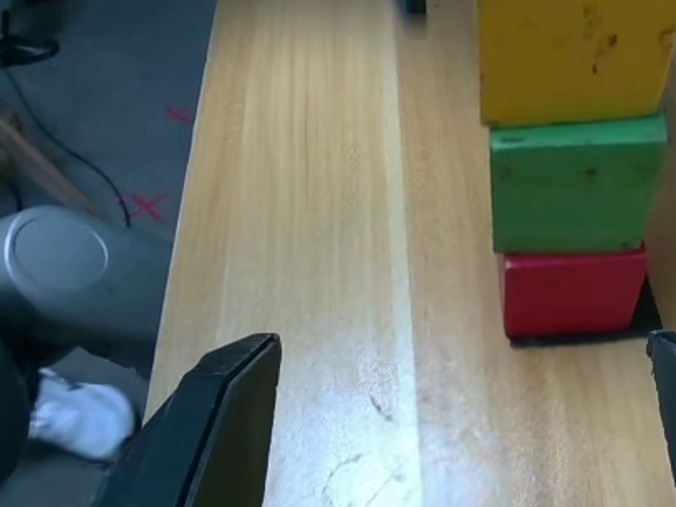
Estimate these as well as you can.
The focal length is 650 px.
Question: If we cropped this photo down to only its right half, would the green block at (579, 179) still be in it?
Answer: yes

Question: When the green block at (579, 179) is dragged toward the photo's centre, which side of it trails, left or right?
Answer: right

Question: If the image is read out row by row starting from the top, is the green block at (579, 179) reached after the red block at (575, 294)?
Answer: no

